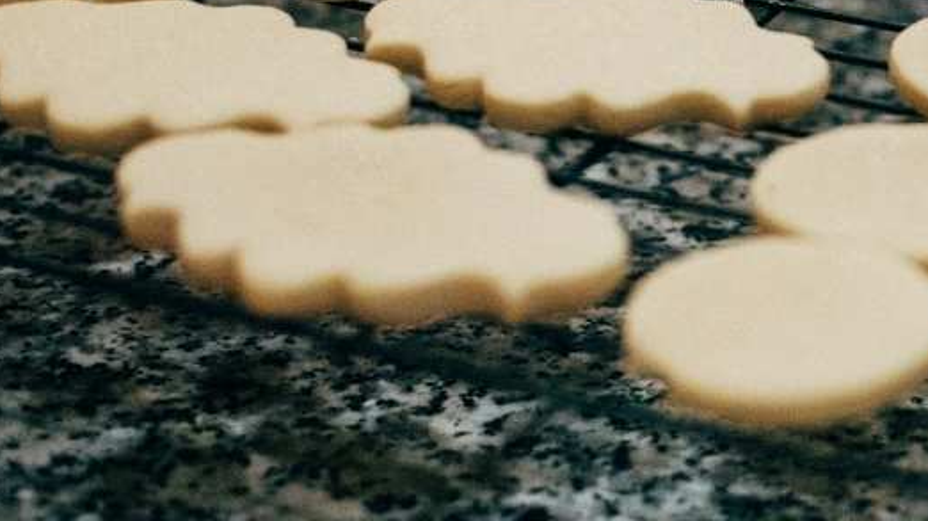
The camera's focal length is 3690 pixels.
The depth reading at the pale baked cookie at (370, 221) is 27.6 in.
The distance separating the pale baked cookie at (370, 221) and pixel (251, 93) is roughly 2.4 in.
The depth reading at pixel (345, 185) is 28.1 in.
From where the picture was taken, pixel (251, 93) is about 29.5 in away.
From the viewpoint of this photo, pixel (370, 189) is 28.1 in away.
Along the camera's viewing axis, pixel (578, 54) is 30.3 in out.
